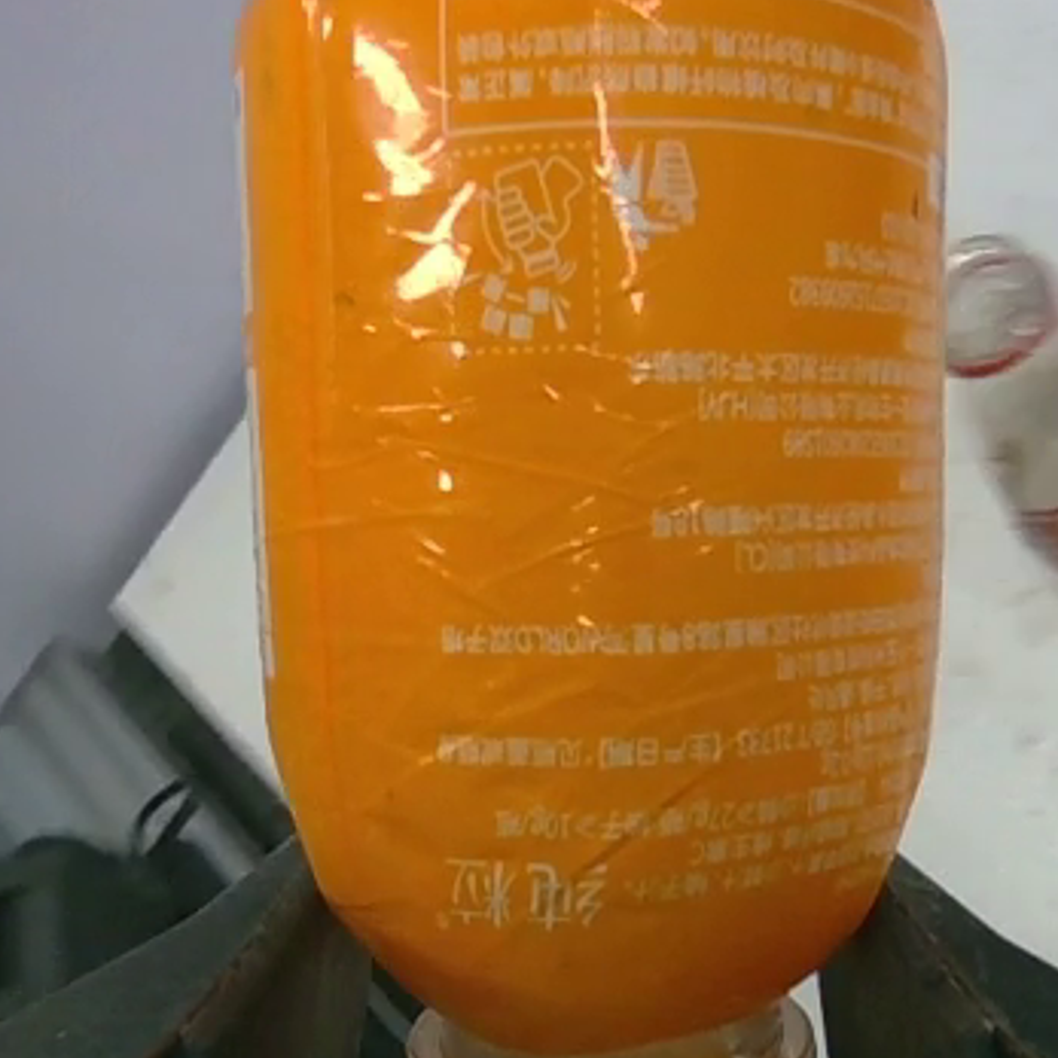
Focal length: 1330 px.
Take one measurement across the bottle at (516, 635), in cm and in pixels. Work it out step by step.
Real span ≈ 5.7 cm
Edges: (266, 635), (934, 635)
Apparent span = 934 - 266 = 668 px
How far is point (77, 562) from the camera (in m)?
0.758
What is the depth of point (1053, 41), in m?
0.567
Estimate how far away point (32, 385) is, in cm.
69.3
